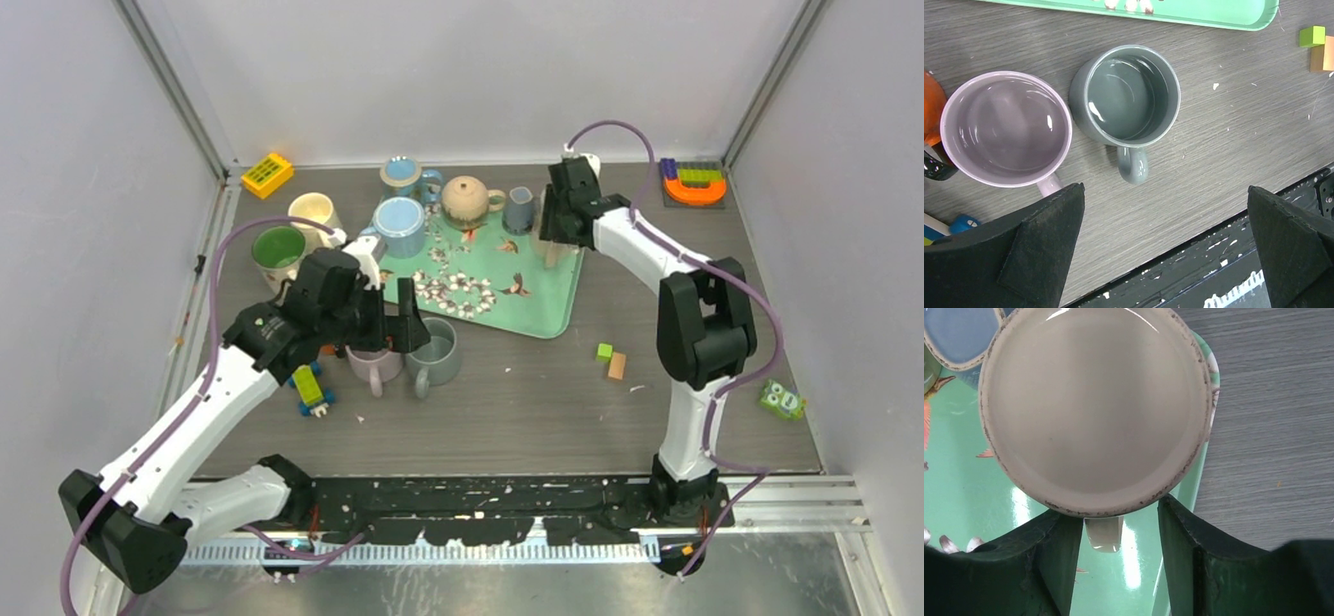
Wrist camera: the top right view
Question: Find the depth of the upright pink mug at (1006,128).
[A] 0.43 meters [B] 0.28 meters
Answer: [B] 0.28 meters

Question: Would you say the upright pink mug at (1006,128) is left or right of the gripper?
[A] left [B] right
Answer: [A] left

Question: How far the fingers are from the upright grey mug at (1125,96)?
[A] 0.20 meters [B] 0.83 meters [C] 1.67 meters [D] 0.41 meters
Answer: [A] 0.20 meters

